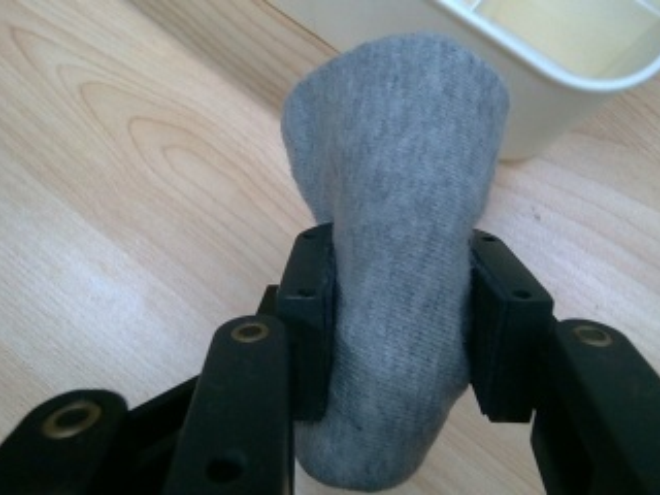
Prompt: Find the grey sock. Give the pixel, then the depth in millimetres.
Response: 397,207, 80 mm

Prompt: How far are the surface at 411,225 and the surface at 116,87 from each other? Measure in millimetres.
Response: 188 mm

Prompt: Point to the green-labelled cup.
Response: I can't see the green-labelled cup here.

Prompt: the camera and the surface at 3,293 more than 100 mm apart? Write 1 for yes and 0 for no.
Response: 1

